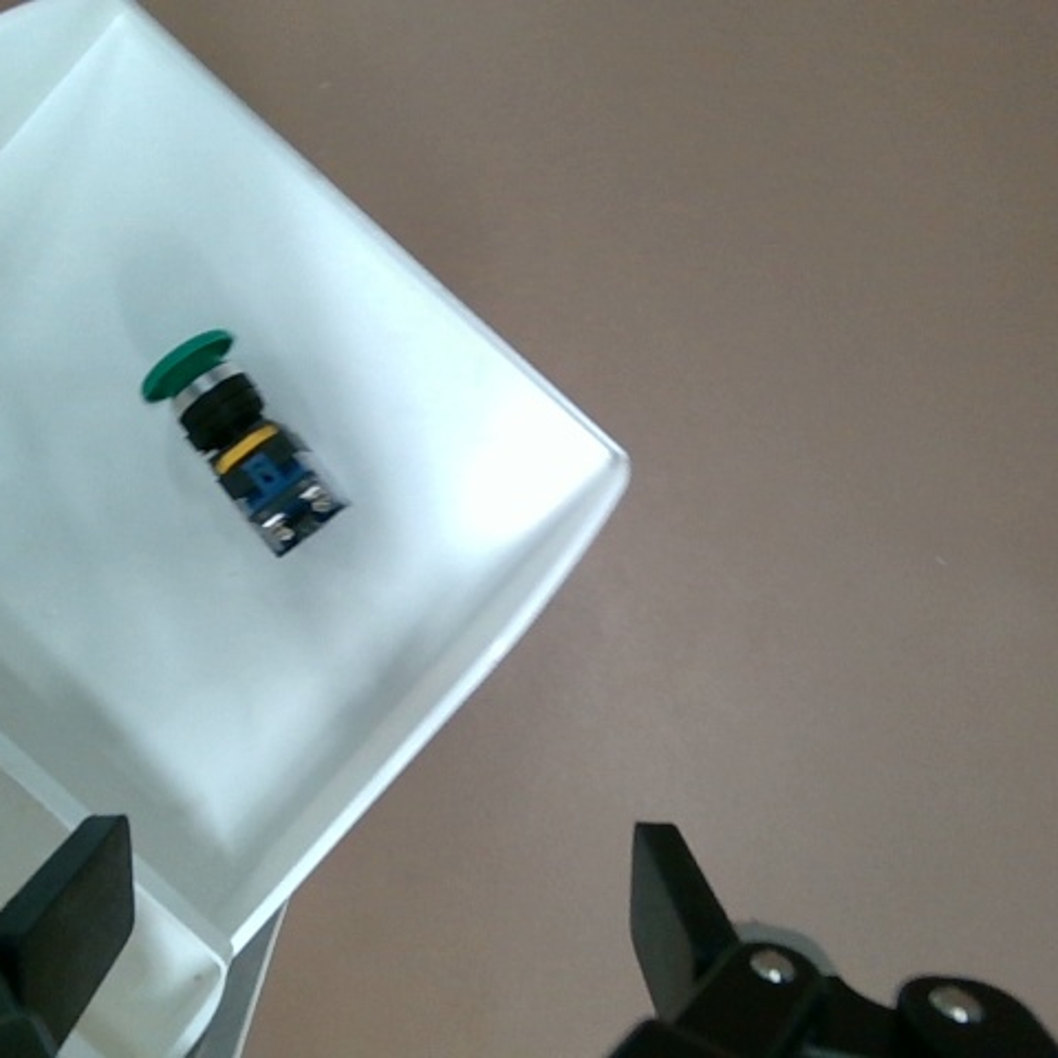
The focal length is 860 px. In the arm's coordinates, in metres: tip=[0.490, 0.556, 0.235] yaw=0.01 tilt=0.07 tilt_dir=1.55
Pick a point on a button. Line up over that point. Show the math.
Button: pixel (245, 441)
Going straight down, the gripper lands at: (413, 666)
Offset right in the image ~ -0.055 m
Offset up in the image ~ 0.086 m
Image right, in the arm's axes = (cos(yaw), sin(yaw)) = (cos(0.01), sin(0.01)) = (1.000, 0.010)
Image up, in the arm's axes = (-sin(yaw), cos(yaw)) = (-0.010, 1.000)
Move = offset right * image right + offset up * image up = -0.055 * (1.000, 0.010) + 0.086 * (-0.010, 1.000) = (-0.056, 0.085) m
New position = tip + move = (0.490, 0.556) + (-0.056, 0.085) = (0.434, 0.641) m
Length of the move = sqrt((-0.056)**2 + 0.085**2) = 0.102 m
Already lined up (within 0.02 m)? 0.102 >= 0.02, so no
